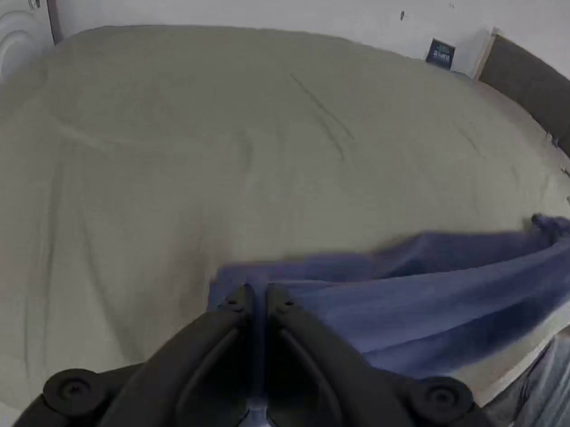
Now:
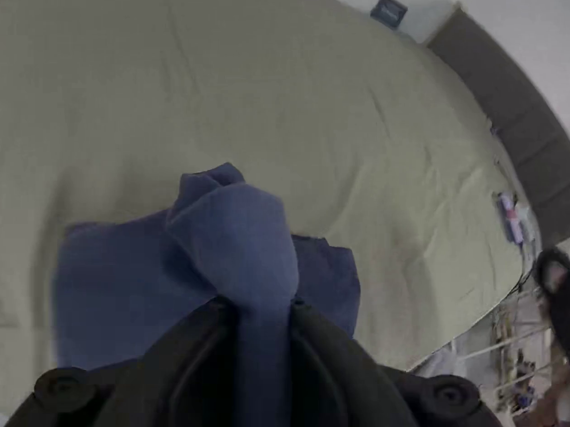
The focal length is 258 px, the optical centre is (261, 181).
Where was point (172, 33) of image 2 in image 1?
[313, 99]
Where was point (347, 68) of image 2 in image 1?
[439, 115]
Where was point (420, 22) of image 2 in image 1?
[468, 57]
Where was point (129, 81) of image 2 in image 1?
[306, 139]
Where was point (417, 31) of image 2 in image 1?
[468, 66]
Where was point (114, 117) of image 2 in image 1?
[311, 167]
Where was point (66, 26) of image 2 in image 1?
[216, 92]
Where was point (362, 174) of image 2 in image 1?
[481, 195]
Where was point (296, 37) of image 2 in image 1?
[395, 95]
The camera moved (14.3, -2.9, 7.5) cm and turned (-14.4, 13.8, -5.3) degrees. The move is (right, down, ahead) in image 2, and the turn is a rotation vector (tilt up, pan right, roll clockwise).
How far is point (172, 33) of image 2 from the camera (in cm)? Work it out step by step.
Same point in image 1: (313, 99)
Lens distortion: too large to triangulate
Depth by eye ≈ 33.5 cm
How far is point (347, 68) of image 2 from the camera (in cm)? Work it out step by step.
Same point in image 1: (439, 115)
Lens distortion: too large to triangulate
Depth by eye ≈ 47.1 cm
